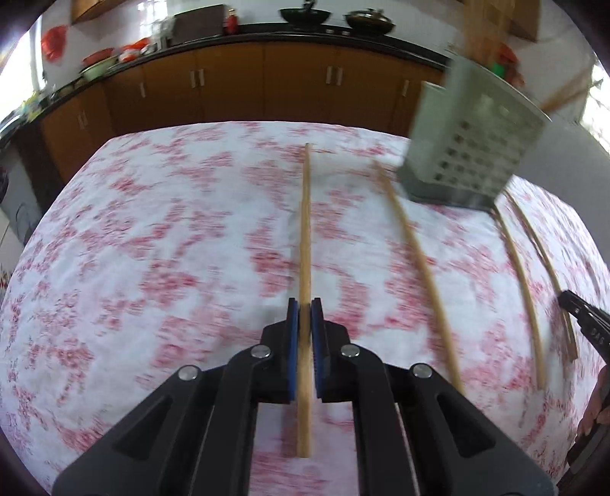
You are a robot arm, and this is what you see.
* **camera depth of the spot at pixel (391, 321):** 12.6 centimeters.
* **the spot at pixel (488, 190) z distance from camera:** 18.3 centimeters.
* **the spot at pixel (404, 185) vs the spot at pixel (307, 108) farther:** The spot at pixel (307, 108).
* **the spot at pixel (170, 229) or the spot at pixel (301, 108) farther away:** The spot at pixel (301, 108).
* **the spot at pixel (392, 71) z-depth:** 90.3 centimeters.
* **measured distance the spot at pixel (170, 229) to the spot at pixel (391, 321):** 16.3 centimeters.
